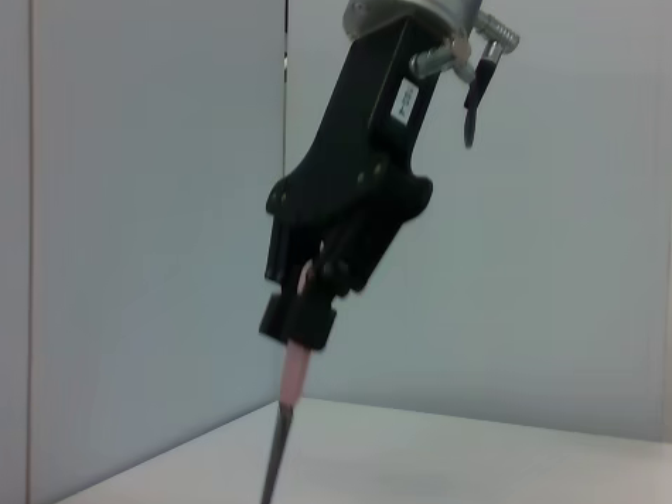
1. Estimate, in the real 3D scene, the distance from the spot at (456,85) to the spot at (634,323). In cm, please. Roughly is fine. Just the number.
30
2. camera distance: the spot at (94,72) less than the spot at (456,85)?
yes
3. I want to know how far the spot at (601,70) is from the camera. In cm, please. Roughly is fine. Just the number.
87
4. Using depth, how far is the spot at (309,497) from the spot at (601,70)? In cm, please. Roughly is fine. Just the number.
51
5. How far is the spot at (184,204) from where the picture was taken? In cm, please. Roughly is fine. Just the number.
77
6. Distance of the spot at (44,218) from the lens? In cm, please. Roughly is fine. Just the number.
60
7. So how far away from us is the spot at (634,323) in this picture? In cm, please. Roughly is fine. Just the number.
87
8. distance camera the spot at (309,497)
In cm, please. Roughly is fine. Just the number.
65
